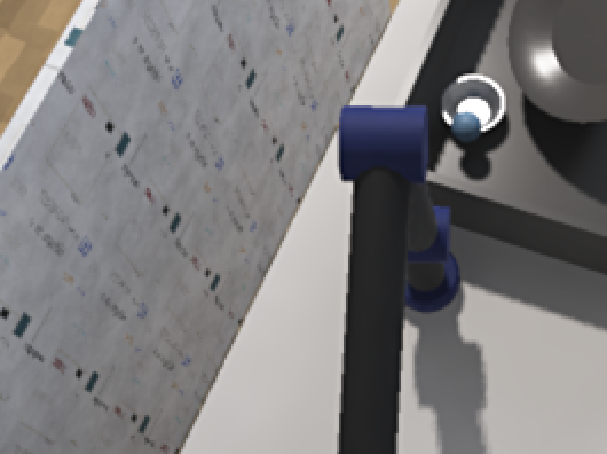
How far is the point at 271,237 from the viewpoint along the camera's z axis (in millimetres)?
2282

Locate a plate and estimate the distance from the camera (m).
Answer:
(603,24), 1.444 m

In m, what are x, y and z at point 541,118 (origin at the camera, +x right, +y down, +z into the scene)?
(0.314, -0.144, 1.537)

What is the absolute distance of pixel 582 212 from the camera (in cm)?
147.8

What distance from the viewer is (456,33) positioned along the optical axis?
1592mm

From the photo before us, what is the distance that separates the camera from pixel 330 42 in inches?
87.22

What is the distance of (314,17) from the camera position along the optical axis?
2093 mm

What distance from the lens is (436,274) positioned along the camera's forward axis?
1.398 m

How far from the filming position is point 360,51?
2399 millimetres

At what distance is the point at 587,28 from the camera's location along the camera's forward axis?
1.456 metres

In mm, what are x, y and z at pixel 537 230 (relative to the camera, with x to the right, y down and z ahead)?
(281, 4, 1404)

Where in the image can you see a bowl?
(475, 99)
